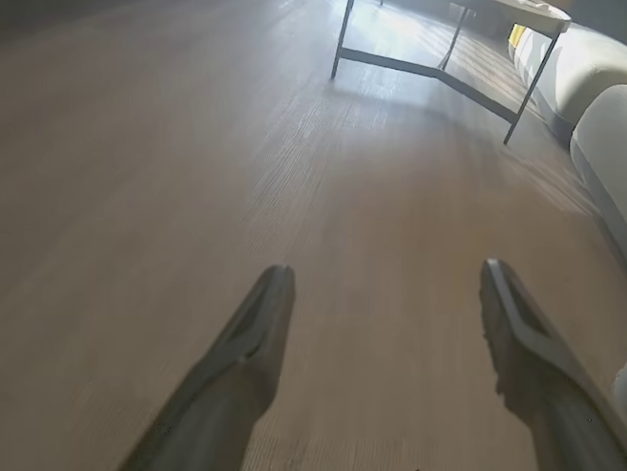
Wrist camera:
How far away does the surface at (509,54) sit from the point where this was shot? About 8 feet.
Hey, which is nearer the camera, the surface at (614,186) or the surface at (168,54)? The surface at (614,186).
How far from the surface at (168,54) is the surface at (614,186)? About 4 feet.
Estimate how far from the lens the surface at (444,404) is. About 2 feet.
Can you see whether the surface at (421,156) or the surface at (532,117) is farther from the camera? The surface at (532,117).
Give the depth of the surface at (244,149) relative to the camera. About 4 feet.
